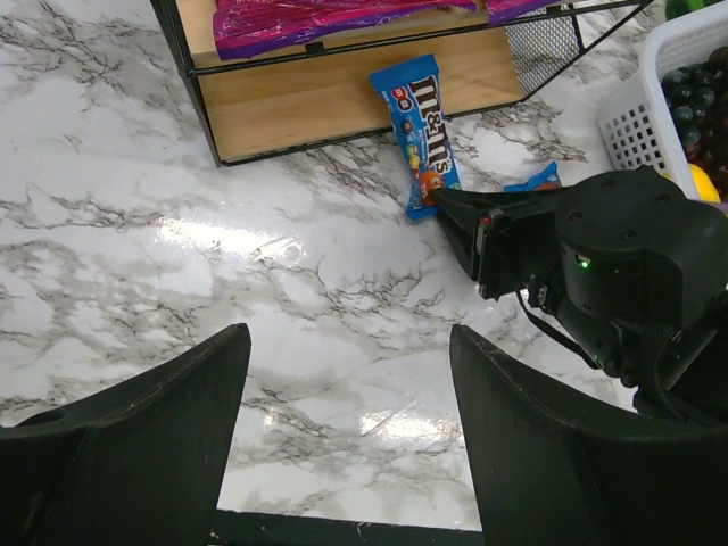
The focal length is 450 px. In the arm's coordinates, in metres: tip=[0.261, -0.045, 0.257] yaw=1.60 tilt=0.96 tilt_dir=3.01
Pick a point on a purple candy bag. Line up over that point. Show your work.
Purple candy bag: at (248, 27)
Spot straight below the gripper: (297, 318)
Error right in the image ~ -0.037 m
Error up in the image ~ 0.138 m
Image right, in the arm's axes = (cos(yaw), sin(yaw)) = (cos(1.60), sin(1.60)) = (-0.029, 1.000)
Image up, in the arm's axes = (-sin(yaw), cos(yaw)) = (-1.000, -0.029)
Move = error right * image right + error up * image up = -0.037 * (-0.029, 1.000) + 0.138 * (-1.000, -0.029) = (-0.137, -0.041) m
Target = tip + move = (0.261, -0.045) + (-0.137, -0.041) = (0.124, -0.086) m
Length of the move = sqrt((-0.137)**2 + (-0.041)**2) = 0.143 m
Lined up before the move (within 0.02 m)? 0.143 >= 0.02, so no
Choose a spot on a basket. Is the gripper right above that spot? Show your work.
Basket: at (635, 122)
Spot straight below the gripper: (297, 318)
Error right in the image ~ 0.291 m
Error up in the image ~ 0.174 m
Image right, in the arm's axes = (cos(yaw), sin(yaw)) = (cos(1.60), sin(1.60)) = (-0.029, 1.000)
Image up, in the arm's axes = (-sin(yaw), cos(yaw)) = (-1.000, -0.029)
Move = error right * image right + error up * image up = 0.291 * (-0.029, 1.000) + 0.174 * (-1.000, -0.029) = (-0.182, 0.286) m
Target = tip + move = (0.261, -0.045) + (-0.182, 0.286) = (0.079, 0.241) m
Length of the move = sqrt((-0.182)**2 + 0.286**2) = 0.339 m
Lined up (within 0.02 m)? 0.339 >= 0.02, so no
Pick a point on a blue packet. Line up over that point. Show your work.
Blue packet: at (407, 85)
Spot straight below the gripper: (297, 318)
Error right in the image ~ 0.086 m
Error up in the image ~ 0.195 m
Image right, in the arm's axes = (cos(yaw), sin(yaw)) = (cos(1.60), sin(1.60)) = (-0.029, 1.000)
Image up, in the arm's axes = (-sin(yaw), cos(yaw)) = (-1.000, -0.029)
Move = error right * image right + error up * image up = 0.086 * (-0.029, 1.000) + 0.195 * (-1.000, -0.029) = (-0.197, 0.080) m
Target = tip + move = (0.261, -0.045) + (-0.197, 0.080) = (0.064, 0.035) m
Length of the move = sqrt((-0.197)**2 + 0.080**2) = 0.213 m
Lined up before the move (within 0.02 m)? 0.213 >= 0.02, so no
